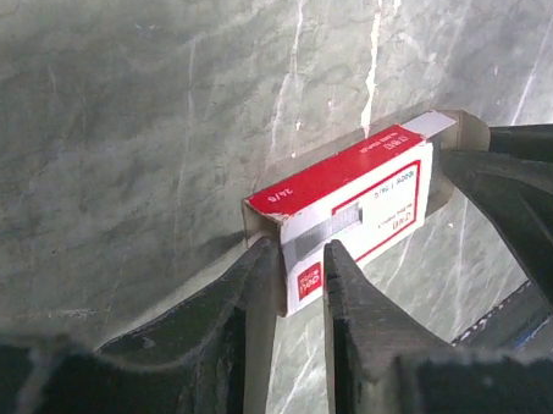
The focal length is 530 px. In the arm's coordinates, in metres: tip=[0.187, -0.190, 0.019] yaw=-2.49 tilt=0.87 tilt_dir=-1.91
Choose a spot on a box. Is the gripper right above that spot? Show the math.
Box: at (353, 199)
Spot straight below the gripper: (294, 243)
Gap right in the image ≈ 0.024 m
Gap up in the image ≈ 0.005 m
Image right, in the arm's axes = (cos(yaw), sin(yaw)) = (cos(-2.49), sin(-2.49)) = (-0.795, -0.606)
Image up, in the arm's axes = (-sin(yaw), cos(yaw)) = (0.606, -0.795)
Move = gap right × image right + gap up × image up = 0.024 × (-0.795, -0.606) + 0.005 × (0.606, -0.795) = (-0.016, -0.019) m
Goal = tip + move = (0.187, -0.190) + (-0.016, -0.019) = (0.171, -0.209) m
Distance to move = √((-0.016)² + (-0.019)²) = 0.025 m
Lined up (within 0.02 m)? 0.025 ≥ 0.02, so no
